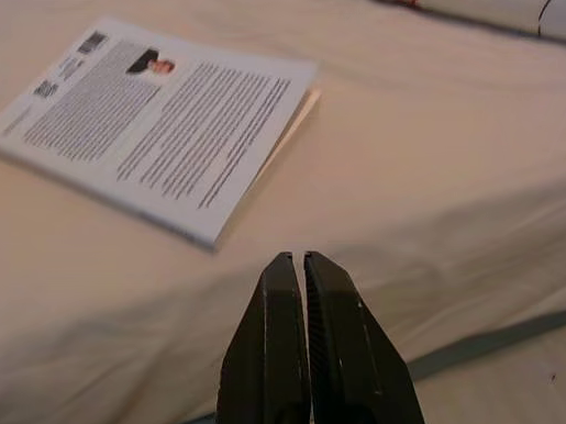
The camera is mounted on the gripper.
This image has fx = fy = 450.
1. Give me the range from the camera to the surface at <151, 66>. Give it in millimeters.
331
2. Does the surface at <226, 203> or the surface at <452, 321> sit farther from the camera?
surface at <452, 321>
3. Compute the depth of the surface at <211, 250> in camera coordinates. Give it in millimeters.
252
